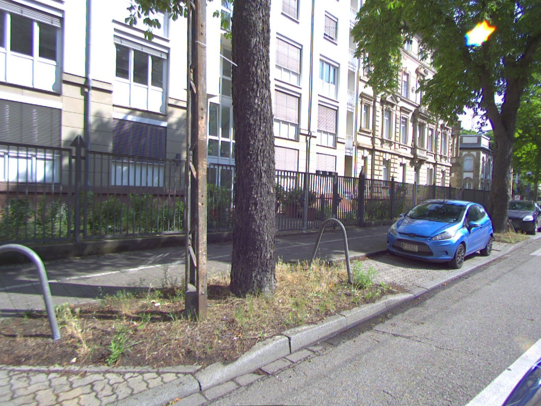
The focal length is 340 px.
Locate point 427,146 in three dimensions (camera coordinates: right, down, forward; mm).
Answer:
(15302, -5284, 32393)

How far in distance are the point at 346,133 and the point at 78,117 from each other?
53.3ft

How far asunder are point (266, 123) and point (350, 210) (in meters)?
13.4

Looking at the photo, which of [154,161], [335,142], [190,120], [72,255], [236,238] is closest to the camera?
[190,120]

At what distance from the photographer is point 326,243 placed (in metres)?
8.91

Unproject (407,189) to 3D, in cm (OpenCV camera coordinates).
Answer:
(682, -64, 1662)

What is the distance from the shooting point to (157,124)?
13.7m

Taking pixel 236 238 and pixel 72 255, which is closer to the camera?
pixel 236 238

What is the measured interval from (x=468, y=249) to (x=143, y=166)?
11.4 meters

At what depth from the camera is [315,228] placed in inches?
472

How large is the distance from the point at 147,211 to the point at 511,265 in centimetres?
1101

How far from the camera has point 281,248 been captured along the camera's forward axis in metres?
7.97

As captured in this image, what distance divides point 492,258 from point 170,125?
1215 cm

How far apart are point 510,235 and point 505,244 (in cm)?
158

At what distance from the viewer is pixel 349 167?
77.7 ft

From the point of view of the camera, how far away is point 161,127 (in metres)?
13.9

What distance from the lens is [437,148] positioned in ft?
111

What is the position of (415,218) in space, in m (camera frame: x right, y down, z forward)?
(3.57, 0.36, 8.23)

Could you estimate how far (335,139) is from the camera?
2223cm

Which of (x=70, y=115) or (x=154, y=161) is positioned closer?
(x=70, y=115)

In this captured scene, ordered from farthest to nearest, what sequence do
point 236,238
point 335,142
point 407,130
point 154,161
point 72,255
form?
point 407,130 > point 335,142 > point 154,161 > point 72,255 > point 236,238

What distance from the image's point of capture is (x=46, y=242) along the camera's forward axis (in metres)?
6.58

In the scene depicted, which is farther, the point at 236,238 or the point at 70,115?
the point at 70,115
